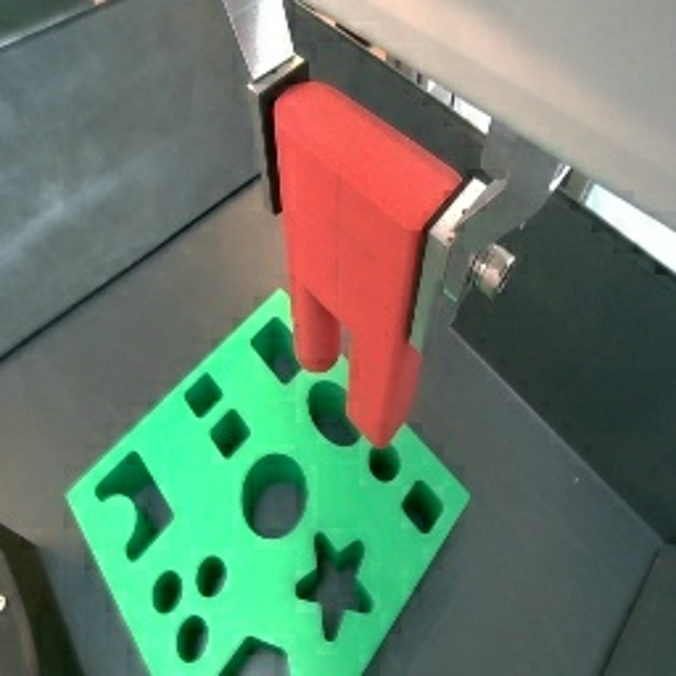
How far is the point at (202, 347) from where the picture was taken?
0.446 m
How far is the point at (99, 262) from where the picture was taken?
0.477 m
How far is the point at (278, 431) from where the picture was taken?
0.351 m
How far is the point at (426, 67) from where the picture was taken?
0.081 m
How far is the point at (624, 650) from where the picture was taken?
0.318 m
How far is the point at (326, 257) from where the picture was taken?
0.139 m
